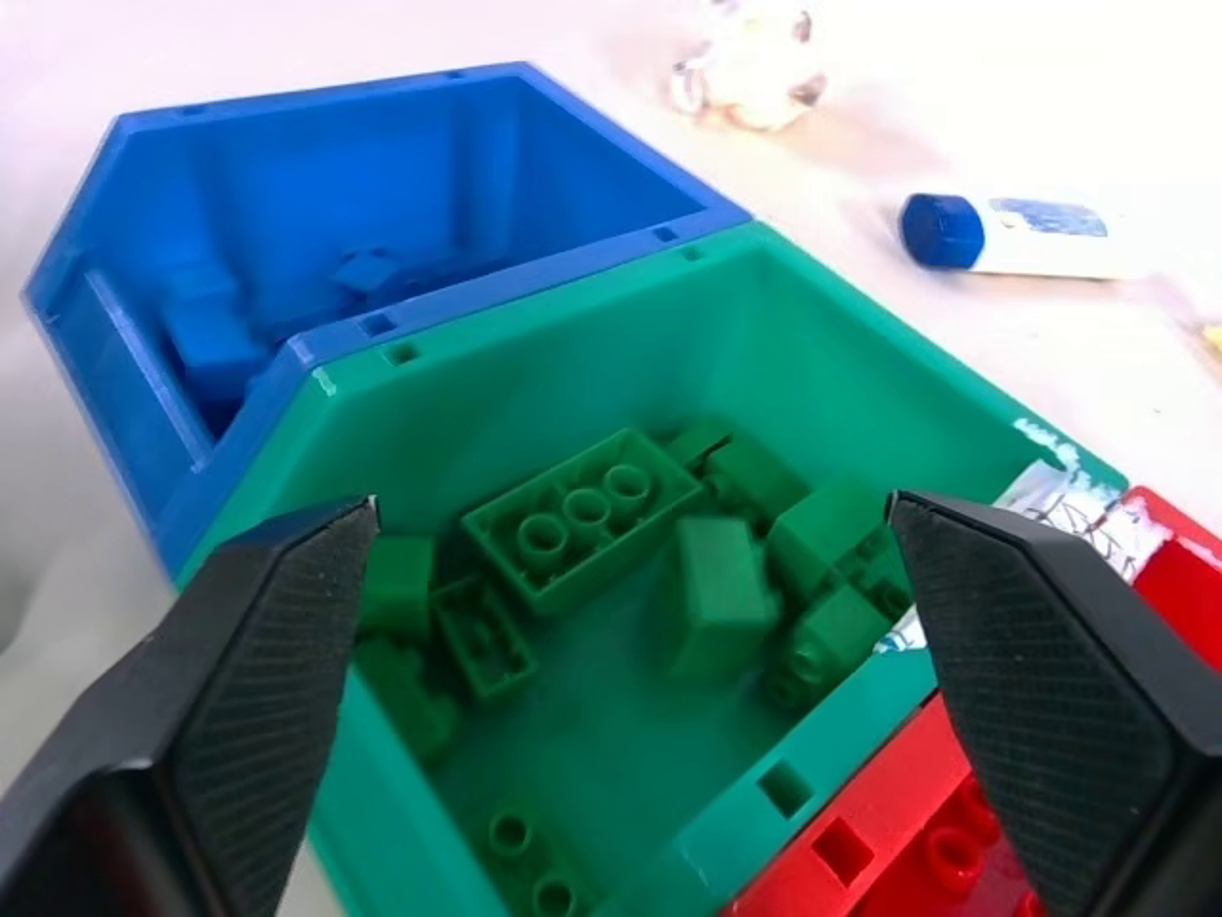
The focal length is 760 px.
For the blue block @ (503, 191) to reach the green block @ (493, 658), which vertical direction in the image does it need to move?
down
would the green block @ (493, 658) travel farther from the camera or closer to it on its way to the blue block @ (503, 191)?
farther
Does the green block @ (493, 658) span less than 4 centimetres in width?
Yep
